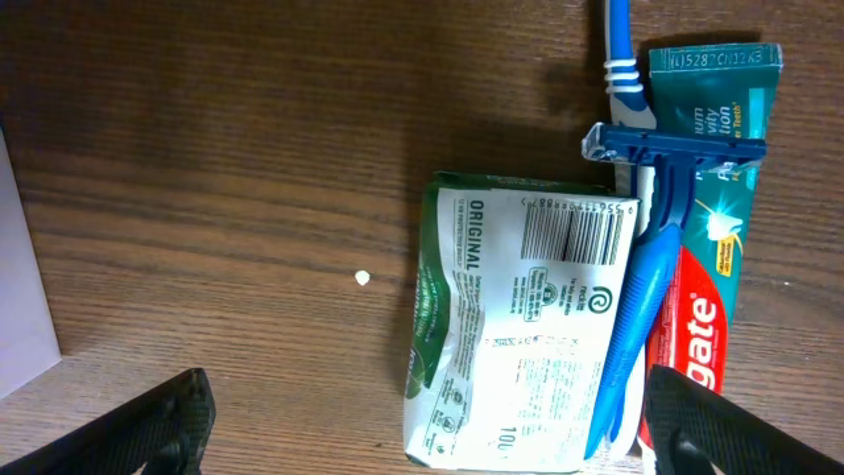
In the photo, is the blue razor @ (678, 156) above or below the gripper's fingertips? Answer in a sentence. The blue razor @ (678, 156) appears above the gripper's fingertips in the photo.
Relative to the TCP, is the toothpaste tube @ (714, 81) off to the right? Yep.
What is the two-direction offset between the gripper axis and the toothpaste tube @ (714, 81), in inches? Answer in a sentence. To line the gripper up with the toothpaste tube @ (714, 81) in its own frame, it should move 3.2 in right and 2.4 in up.
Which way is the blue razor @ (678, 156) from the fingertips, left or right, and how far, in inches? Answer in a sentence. Lining my fingers up with the blue razor @ (678, 156) takes a sideways move of 2.6 in right.
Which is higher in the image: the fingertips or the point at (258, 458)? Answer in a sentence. The fingertips are higher in the image.
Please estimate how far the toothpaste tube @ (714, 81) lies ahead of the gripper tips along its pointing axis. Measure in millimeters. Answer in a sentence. The along-axis distance from the fingertips to the toothpaste tube @ (714, 81) works out to 55 mm.
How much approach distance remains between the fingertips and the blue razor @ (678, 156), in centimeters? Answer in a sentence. Looking down the gripper's axis, the fingertips are behind the blue razor @ (678, 156) by 3.6 cm.
